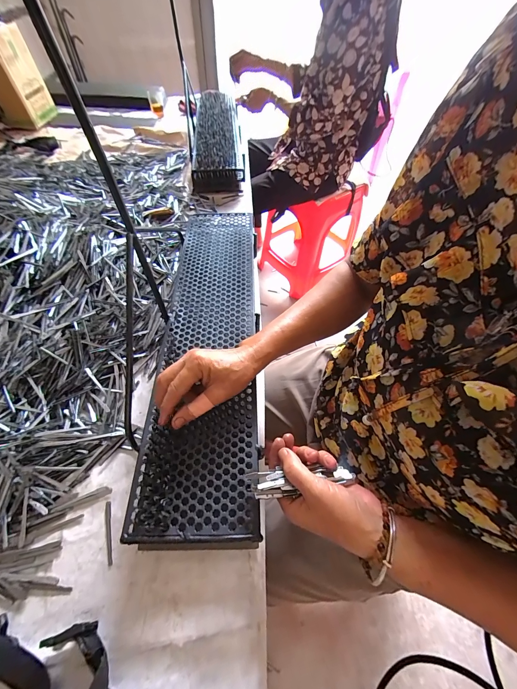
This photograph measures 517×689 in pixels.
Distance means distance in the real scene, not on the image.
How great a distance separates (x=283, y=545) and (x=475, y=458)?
298 mm

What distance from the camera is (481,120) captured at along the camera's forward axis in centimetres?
19.0

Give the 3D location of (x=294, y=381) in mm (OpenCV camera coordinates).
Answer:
(64, 67, 484)

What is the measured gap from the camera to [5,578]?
0.305 meters

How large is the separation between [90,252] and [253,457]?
489mm

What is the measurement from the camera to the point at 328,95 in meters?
0.773

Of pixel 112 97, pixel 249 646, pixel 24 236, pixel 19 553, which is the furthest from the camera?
pixel 112 97

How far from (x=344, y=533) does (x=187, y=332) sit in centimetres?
31.9

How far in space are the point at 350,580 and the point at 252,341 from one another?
333mm

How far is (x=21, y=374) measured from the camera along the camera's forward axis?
40.0cm

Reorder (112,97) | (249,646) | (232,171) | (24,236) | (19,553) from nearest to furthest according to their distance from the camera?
(249,646) < (19,553) < (24,236) < (232,171) < (112,97)

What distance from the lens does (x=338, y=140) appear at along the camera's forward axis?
2.977 feet

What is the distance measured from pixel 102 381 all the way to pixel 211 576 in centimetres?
31.3

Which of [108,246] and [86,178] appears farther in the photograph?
[86,178]

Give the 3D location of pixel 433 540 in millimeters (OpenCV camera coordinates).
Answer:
(156, 176, 247)

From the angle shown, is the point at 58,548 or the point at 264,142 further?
the point at 264,142

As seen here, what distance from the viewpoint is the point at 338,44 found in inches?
28.01

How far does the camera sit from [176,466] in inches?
12.40

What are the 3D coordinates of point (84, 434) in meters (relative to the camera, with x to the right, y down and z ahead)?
(-0.249, 0.129, 0.381)

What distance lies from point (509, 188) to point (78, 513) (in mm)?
536

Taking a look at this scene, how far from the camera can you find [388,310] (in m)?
0.270

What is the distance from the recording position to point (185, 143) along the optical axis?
97.4 cm
